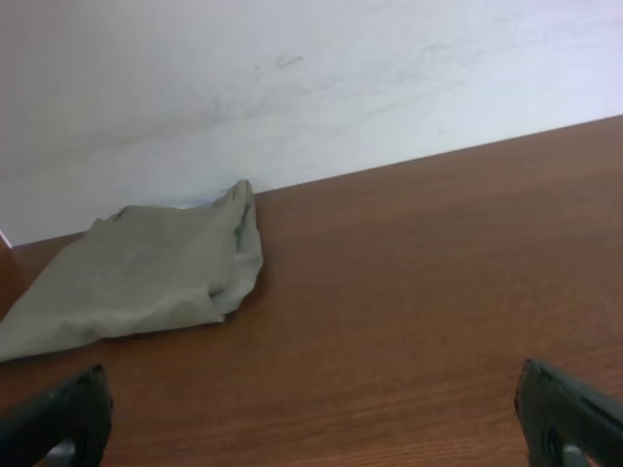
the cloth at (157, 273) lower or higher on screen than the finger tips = Higher.
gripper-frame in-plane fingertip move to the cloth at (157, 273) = Left: 16.2 cm / down: 15.0 cm.
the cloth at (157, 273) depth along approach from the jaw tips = 29.4 cm.
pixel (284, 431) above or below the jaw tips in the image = Below.
